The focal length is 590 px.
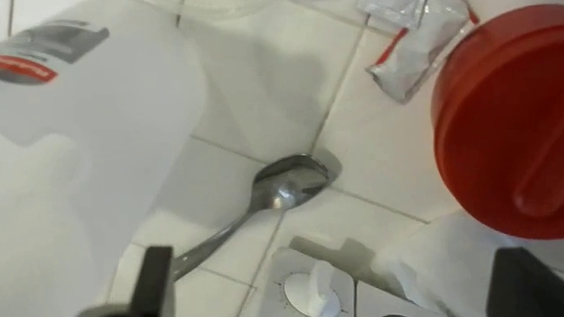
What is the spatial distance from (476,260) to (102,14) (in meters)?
0.30

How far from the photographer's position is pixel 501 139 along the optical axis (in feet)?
1.07

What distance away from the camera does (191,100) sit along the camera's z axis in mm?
380

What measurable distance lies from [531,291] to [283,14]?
0.27 meters

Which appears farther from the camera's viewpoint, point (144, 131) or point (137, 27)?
point (137, 27)

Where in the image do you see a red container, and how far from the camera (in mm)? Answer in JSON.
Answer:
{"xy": [561, 123], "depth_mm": 312}

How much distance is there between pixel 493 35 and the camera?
13.42 inches

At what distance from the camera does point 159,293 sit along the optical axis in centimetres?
12.6

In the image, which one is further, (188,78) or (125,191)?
(188,78)

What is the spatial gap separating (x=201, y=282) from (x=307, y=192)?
0.14 metres

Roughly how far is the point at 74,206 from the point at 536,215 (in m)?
0.25

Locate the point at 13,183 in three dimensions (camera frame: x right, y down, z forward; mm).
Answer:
(-96, 9, 204)

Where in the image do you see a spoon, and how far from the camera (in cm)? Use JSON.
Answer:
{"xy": [286, 187], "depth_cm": 40.6}

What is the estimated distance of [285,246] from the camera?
1.486 feet

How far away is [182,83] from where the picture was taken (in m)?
0.36

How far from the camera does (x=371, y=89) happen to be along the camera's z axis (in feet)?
1.28

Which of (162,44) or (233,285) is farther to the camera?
(233,285)

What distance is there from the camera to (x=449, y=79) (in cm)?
34.9

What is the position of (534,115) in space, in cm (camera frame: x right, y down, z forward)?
(12.7, -2.1, 31.7)
